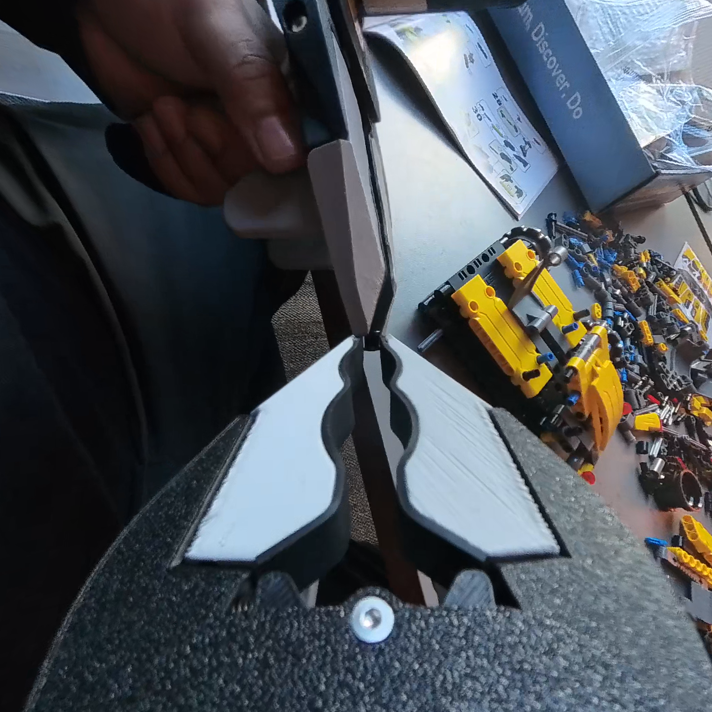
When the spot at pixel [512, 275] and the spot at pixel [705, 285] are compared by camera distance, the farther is the spot at pixel [705, 285].
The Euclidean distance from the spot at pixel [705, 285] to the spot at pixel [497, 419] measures 54 cm.
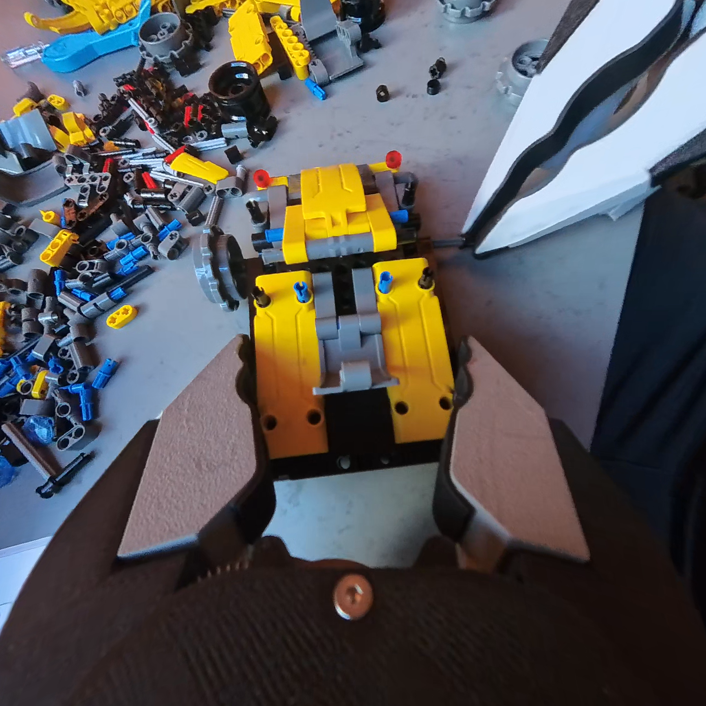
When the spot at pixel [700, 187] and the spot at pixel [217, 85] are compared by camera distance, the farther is the spot at pixel [700, 187].
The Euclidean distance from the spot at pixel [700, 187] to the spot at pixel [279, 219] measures 116 cm.
